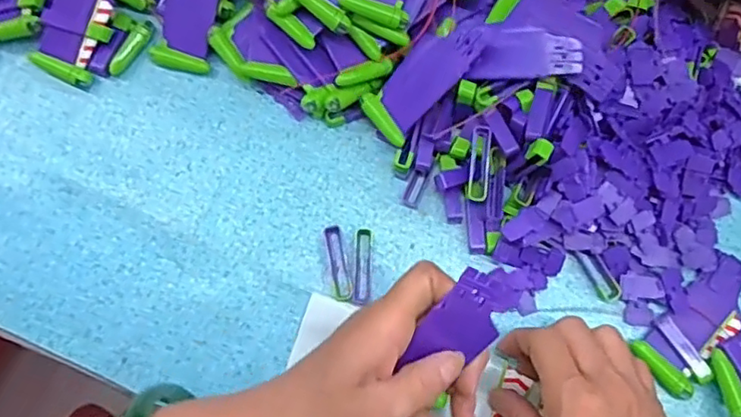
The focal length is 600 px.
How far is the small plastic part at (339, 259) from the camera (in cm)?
37.9
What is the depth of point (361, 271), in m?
0.375
